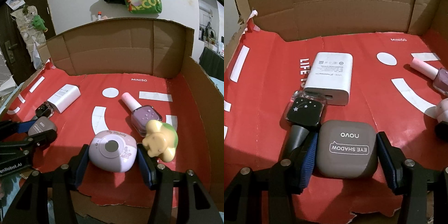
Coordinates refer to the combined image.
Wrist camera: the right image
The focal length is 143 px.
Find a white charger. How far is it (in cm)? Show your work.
Location: (330, 77)
Endpoints: (307, 76), (351, 80)
Span in the image = √((351 − 307)² + (80 − 76)²) = 44 px
True span ≈ 4.4 cm
Depth = focal length × true span ÷ span in the image = 143 × 4.4 ÷ 44 = 14.3 cm
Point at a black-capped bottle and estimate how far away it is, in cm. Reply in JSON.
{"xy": [304, 113], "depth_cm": 11.8}
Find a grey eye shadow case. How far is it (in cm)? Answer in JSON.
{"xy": [347, 149], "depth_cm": 10.2}
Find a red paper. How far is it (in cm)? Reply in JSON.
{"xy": [260, 133], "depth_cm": 11.0}
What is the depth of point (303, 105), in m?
0.122
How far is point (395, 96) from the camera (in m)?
0.157
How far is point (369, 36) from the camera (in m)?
0.231
